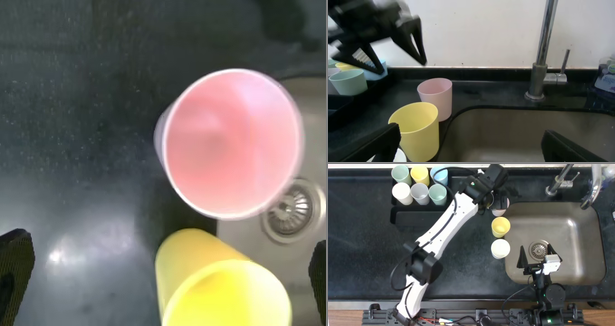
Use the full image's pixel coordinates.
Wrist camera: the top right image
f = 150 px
### How far apart are the jaw tips and the pink cup located at (436, 96)? Roughly is fine.
22 centimeters

